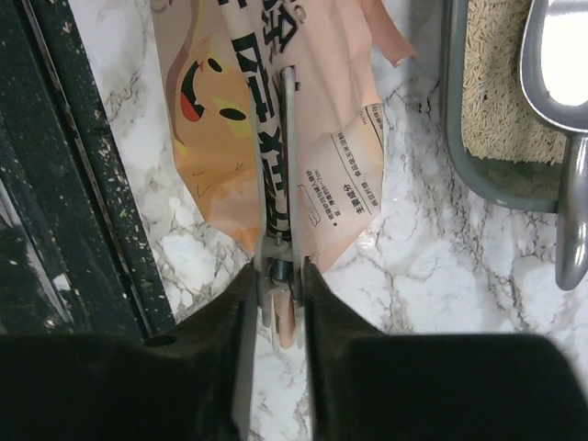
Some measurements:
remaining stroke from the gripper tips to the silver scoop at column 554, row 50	14.0 centimeters
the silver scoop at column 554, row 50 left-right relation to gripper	right
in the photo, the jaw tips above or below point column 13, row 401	above
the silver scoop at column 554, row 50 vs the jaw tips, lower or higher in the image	higher
